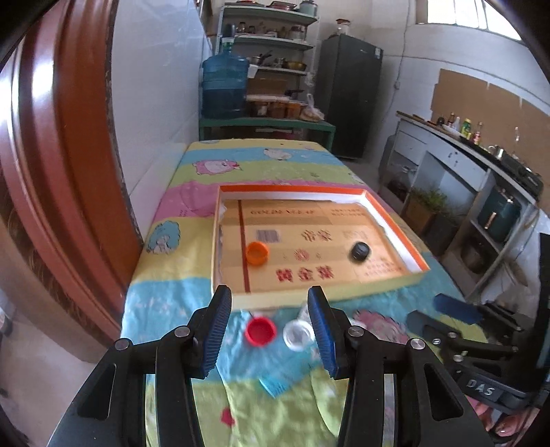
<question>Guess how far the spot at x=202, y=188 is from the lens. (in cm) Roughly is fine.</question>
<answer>~41 cm</answer>
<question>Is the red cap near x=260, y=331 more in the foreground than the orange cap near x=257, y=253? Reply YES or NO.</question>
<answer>YES</answer>
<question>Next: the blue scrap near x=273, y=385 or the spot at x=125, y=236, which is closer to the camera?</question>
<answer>the blue scrap near x=273, y=385</answer>
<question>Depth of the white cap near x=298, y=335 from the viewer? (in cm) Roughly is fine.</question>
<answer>~19 cm</answer>
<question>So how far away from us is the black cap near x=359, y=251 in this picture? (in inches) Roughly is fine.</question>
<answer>~11 in</answer>
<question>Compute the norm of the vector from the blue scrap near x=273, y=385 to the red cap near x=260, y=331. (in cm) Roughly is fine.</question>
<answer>~6 cm</answer>
